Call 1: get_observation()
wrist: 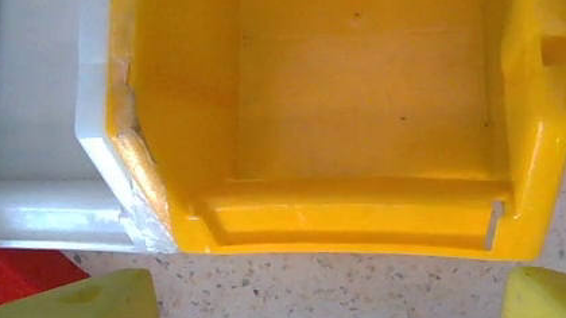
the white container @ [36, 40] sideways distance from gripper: 13 cm to the left.
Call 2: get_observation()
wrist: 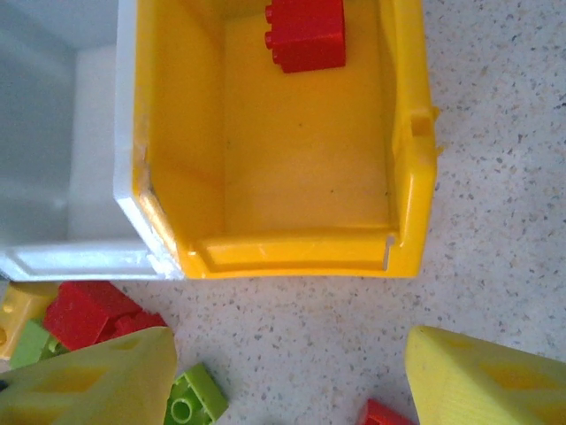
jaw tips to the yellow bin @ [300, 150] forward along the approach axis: 14 cm.
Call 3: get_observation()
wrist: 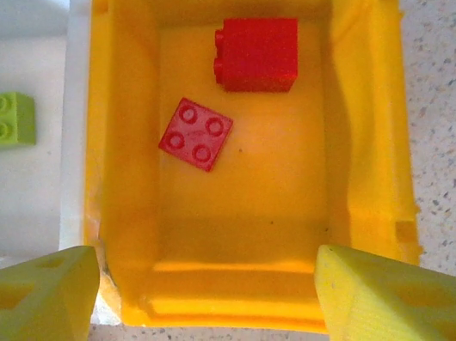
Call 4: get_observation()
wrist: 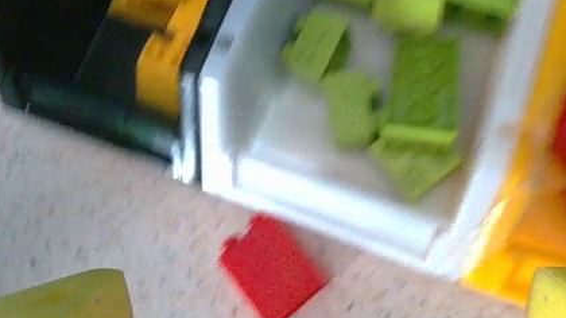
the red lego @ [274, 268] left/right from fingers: 2 cm to the left.
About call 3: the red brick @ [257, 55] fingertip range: 12 cm.
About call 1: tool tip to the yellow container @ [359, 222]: 7 cm.
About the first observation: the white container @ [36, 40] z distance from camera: 24 cm.
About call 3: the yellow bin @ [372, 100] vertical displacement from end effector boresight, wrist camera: 3 cm up.
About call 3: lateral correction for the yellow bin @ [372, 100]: Right.
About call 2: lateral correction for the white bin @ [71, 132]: Left.
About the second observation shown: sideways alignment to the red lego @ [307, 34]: 1 cm to the right.
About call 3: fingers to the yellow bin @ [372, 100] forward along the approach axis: 5 cm.
